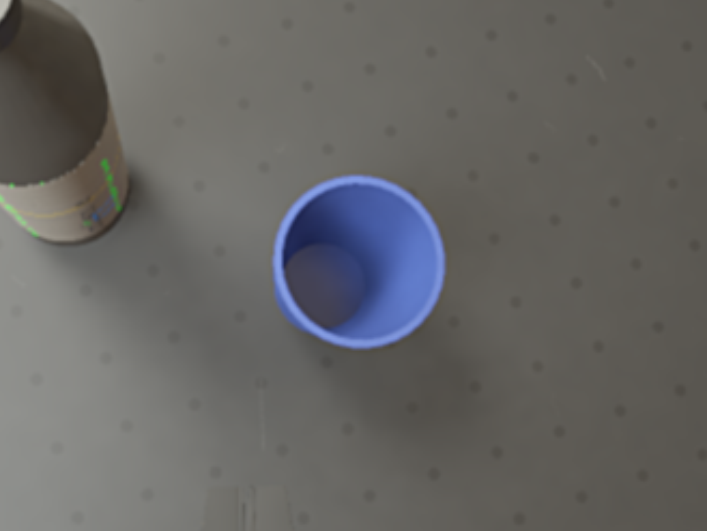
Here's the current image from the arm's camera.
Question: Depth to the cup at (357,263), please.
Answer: 39.5 cm

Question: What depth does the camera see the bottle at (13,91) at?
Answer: 21.0 cm

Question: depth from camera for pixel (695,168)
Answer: 45.8 cm

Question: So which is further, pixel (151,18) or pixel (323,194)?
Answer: pixel (151,18)

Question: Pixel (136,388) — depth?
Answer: 35.8 cm

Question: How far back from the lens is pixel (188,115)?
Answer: 39.0 cm

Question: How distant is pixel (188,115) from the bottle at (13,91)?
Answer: 18.3 cm

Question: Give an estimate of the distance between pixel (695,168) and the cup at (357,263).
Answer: 21.0 cm

